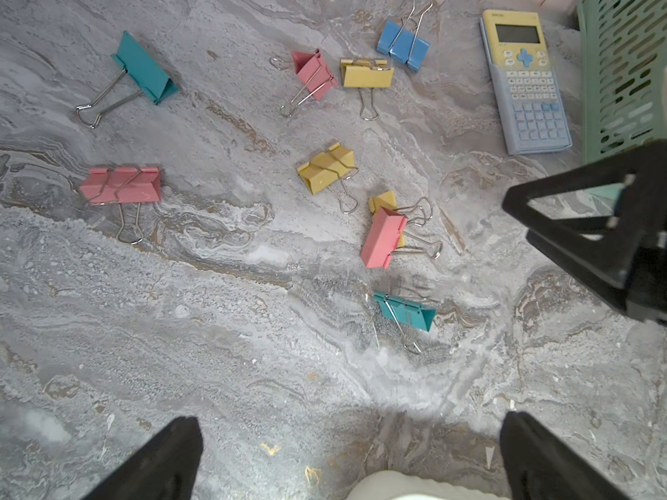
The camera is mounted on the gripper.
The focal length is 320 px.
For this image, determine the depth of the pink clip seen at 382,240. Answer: I'd estimate 11.0in.
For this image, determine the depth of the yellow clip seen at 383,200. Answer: I'd estimate 11.7in.
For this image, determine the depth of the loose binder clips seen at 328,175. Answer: I'd estimate 11.5in.
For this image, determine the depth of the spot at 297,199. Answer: I'd estimate 11.8in.
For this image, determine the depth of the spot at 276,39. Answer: I'd estimate 12.5in.
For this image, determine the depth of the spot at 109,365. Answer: I'd estimate 10.1in.
